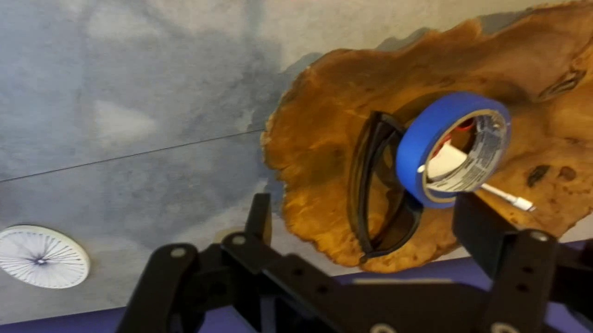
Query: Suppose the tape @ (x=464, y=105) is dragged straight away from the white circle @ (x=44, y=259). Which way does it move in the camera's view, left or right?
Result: right
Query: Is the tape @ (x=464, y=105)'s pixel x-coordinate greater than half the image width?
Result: yes
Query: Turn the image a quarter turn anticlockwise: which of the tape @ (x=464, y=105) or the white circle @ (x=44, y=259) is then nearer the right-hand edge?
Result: the white circle
